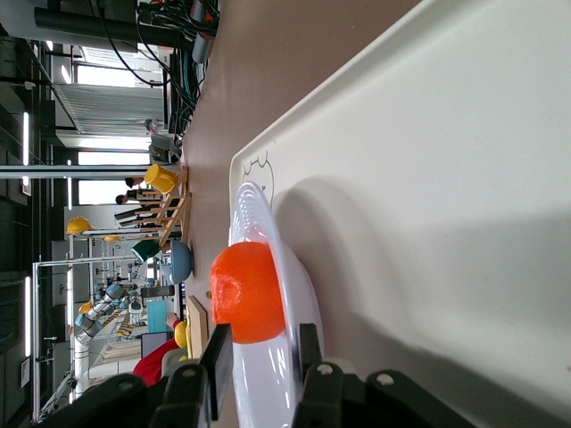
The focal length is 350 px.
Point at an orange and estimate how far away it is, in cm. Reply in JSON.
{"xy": [244, 287], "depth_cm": 20.9}
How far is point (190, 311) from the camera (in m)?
0.992
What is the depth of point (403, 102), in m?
0.147
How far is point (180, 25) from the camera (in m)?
0.593
